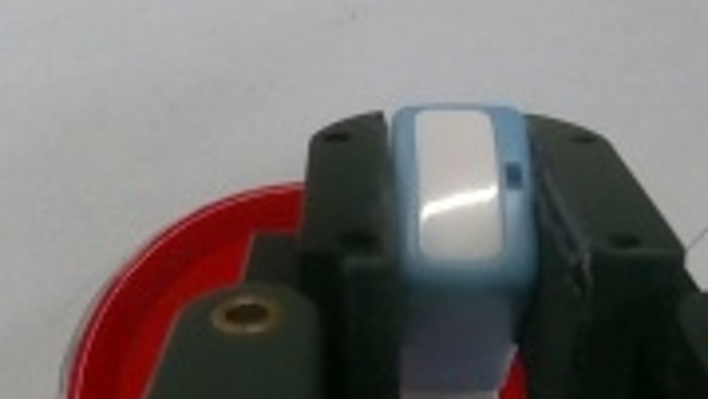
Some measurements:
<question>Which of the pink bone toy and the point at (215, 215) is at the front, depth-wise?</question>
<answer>I don't see the pink bone toy anywhere in the frame.</answer>
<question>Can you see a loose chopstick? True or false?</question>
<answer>false</answer>
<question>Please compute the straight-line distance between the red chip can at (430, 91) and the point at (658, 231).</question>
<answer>I don't see a red chip can.</answer>
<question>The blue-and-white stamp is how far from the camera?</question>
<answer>96mm or so.</answer>
